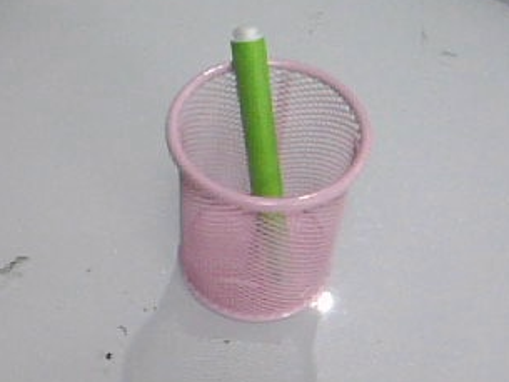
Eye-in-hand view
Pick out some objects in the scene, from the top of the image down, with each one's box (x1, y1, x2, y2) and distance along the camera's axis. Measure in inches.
- green pen: [230, 27, 284, 197]; 13.2 in
- pink mesh cup: [167, 60, 372, 320]; 14.7 in

